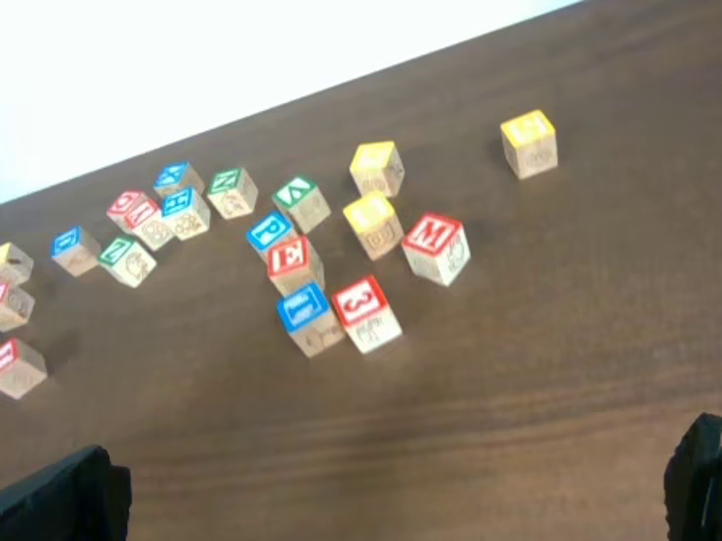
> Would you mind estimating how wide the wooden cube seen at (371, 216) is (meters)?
approximately 0.029 m
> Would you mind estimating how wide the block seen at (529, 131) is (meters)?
approximately 0.034 m
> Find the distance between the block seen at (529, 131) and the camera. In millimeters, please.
approximately 367 mm
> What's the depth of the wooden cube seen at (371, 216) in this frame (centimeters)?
approximately 36.7 cm
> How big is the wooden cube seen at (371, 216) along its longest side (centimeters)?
approximately 4.2 cm
